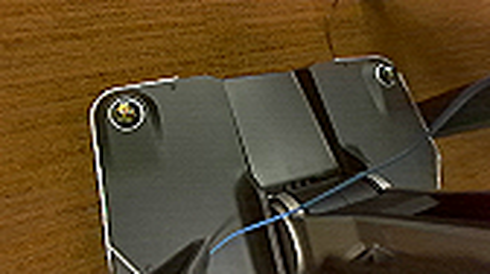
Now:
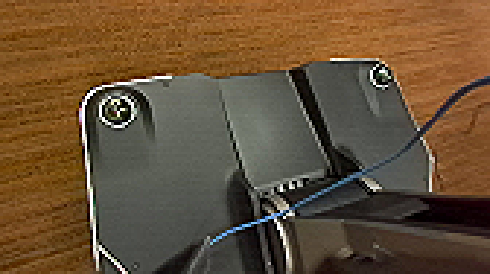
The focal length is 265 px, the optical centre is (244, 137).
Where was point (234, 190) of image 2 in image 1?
[243, 191]
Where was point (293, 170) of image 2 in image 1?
[300, 169]
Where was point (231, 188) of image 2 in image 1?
[240, 188]
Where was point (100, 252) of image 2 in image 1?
[112, 252]
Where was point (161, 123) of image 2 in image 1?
[169, 125]
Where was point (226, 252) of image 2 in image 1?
[236, 252]
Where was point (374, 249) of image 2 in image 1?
[386, 245]
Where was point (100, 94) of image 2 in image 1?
[110, 97]
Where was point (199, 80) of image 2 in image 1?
[205, 81]
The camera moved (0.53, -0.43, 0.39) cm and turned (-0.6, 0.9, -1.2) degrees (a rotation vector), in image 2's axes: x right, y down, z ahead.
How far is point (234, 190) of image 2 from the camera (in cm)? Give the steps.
In image 1: (243, 191)
Lens distortion: small
With the camera's turn undone = (243, 191) rotated by (0.6, -0.9, 1.2) degrees = (238, 188)
Disparity in x = 238 - 234 = 4 px, too small to triangulate
Depth by eye ≈ 43.1 cm
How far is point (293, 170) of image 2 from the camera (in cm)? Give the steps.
In image 1: (300, 169)
Lens distortion: small
With the camera's turn undone = (300, 169) rotated by (0.6, -0.9, 1.2) degrees = (295, 167)
Disparity in y = 167 - 170 = -3 px, too small to triangulate
Depth by eye ≈ 49.9 cm
